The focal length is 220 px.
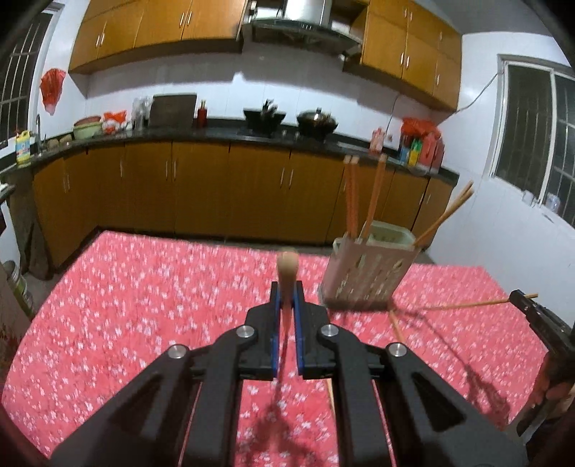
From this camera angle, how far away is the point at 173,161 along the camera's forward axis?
1.20m

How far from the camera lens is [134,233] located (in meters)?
1.42

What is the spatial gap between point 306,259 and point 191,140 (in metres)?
1.11

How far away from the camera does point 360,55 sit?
116.0 centimetres

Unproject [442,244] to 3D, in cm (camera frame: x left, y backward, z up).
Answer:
(-146.8, -171.2, -9.0)

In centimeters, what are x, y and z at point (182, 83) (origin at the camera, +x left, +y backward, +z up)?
(87.3, -136.9, 126.4)

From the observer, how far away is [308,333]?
0.08m

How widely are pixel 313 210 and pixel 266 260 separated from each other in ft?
3.69

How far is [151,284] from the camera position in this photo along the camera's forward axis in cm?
31.9

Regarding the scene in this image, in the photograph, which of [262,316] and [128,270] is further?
[128,270]

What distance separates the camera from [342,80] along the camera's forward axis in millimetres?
1537

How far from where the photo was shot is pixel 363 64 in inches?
46.97

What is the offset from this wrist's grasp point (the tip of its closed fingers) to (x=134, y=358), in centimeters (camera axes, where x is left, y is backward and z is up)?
(19.4, -6.9, -12.4)

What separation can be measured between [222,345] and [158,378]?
27 mm

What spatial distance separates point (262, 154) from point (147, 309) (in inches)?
45.92

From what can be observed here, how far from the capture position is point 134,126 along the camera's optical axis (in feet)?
4.57

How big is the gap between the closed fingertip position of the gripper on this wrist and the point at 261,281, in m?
0.27

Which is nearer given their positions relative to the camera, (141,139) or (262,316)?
(262,316)

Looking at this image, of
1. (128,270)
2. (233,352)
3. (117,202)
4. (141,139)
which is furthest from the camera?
(117,202)

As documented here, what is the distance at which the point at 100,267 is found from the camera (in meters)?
0.31

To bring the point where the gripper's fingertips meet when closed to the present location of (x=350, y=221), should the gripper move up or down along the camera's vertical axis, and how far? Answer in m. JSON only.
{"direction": "up", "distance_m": 0.051}

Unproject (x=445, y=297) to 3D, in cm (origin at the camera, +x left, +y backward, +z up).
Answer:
(-37.8, -41.2, -15.1)

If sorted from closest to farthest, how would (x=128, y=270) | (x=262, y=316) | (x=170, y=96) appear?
(x=262, y=316) → (x=128, y=270) → (x=170, y=96)

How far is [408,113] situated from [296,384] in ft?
7.77

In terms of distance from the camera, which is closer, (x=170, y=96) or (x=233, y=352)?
(x=233, y=352)

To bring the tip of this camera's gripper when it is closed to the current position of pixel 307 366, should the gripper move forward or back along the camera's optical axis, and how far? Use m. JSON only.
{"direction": "back", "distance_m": 0.065}

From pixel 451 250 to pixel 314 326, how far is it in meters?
2.12
